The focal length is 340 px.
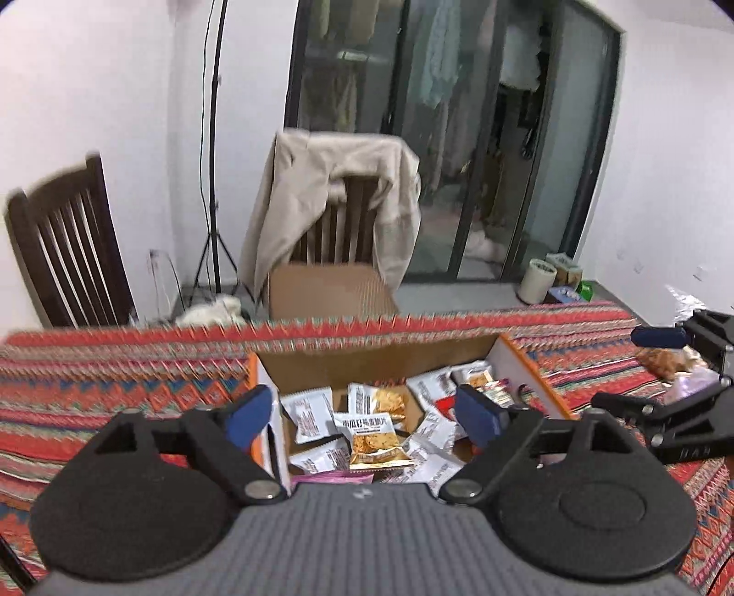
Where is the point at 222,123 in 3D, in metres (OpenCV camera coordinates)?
(-0.648, -0.836, 1.312)

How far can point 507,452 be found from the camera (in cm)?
7.2

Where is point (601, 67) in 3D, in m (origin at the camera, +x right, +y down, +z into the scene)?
(1.770, -1.774, 1.606)

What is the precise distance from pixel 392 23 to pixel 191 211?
1514 mm

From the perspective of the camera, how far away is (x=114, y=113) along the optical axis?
731 millimetres

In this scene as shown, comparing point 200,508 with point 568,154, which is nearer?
point 200,508

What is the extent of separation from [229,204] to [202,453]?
1.63m

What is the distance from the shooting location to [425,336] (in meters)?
0.53

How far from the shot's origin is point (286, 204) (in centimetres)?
101.6

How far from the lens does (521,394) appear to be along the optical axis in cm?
39.3

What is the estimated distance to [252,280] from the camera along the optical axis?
1.15m

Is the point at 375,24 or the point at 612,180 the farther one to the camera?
the point at 612,180

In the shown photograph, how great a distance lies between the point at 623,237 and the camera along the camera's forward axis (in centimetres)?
209.5

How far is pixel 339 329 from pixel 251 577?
19.05 inches

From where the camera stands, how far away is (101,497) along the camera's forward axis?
1.71 inches

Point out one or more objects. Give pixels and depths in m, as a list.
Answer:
- cardboard box (381,362): 0.411 m
- snack packets (374,433): 0.330 m
- table (115,367): 0.374 m

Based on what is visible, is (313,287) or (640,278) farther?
(640,278)

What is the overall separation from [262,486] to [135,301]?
1315mm
